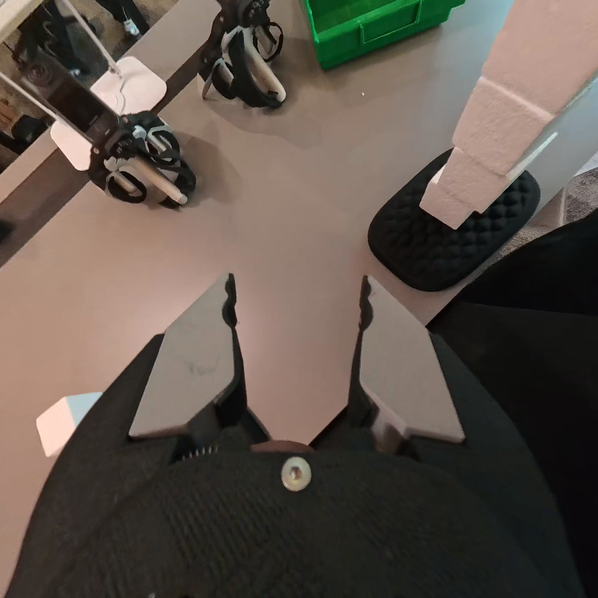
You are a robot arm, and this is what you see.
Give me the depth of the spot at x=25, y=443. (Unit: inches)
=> Approximately 14.1 in.
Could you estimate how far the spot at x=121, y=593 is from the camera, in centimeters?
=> 3.7 cm.
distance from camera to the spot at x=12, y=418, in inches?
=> 14.6 in from the camera.
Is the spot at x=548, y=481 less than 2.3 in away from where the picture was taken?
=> no
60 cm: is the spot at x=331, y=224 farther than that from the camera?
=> no
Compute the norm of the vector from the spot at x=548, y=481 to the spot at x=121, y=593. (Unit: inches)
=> Around 6.3 in.
